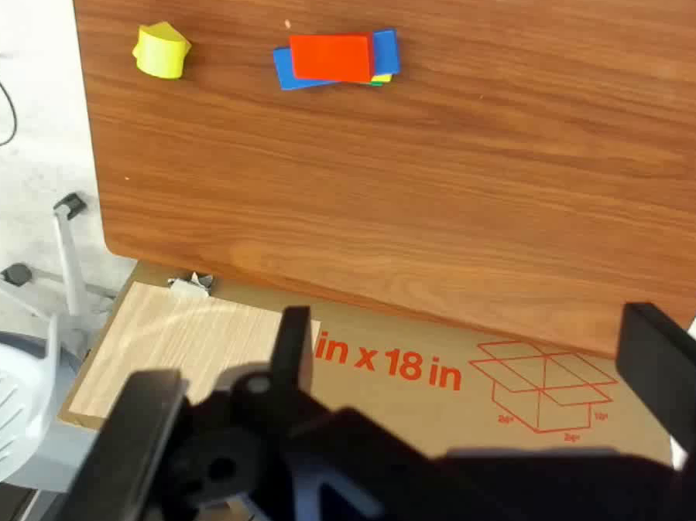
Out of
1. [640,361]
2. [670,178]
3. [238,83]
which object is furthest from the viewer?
[238,83]

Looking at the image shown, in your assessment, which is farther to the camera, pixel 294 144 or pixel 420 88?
pixel 294 144

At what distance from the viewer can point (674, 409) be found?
0.131 metres

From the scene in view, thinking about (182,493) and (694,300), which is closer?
(182,493)

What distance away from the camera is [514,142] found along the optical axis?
0.472 m

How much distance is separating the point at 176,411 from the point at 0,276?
80.25 inches

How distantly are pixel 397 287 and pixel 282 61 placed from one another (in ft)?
0.813

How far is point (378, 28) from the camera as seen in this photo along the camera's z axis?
45.1 cm

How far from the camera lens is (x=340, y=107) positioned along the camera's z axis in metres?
0.492

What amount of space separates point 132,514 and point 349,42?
35.8 centimetres

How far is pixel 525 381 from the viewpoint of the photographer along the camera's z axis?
551mm

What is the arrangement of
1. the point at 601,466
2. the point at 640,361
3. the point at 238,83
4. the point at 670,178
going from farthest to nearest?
1. the point at 238,83
2. the point at 670,178
3. the point at 640,361
4. the point at 601,466

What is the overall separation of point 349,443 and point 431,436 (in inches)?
17.72

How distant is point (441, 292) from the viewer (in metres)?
0.564

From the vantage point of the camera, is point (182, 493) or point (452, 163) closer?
point (182, 493)

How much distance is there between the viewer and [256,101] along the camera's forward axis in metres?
0.507

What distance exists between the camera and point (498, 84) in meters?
0.451

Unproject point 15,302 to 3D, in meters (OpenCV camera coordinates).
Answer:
(-1.092, 0.139, 1.918)

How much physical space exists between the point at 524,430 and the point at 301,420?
47.3 cm

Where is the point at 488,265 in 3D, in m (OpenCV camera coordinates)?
(0.134, 0.005, 0.536)

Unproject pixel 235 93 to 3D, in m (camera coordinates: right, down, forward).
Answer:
(-0.099, -0.148, 0.508)

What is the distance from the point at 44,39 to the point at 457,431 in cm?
139.2

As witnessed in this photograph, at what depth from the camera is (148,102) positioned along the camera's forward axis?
53.2 centimetres
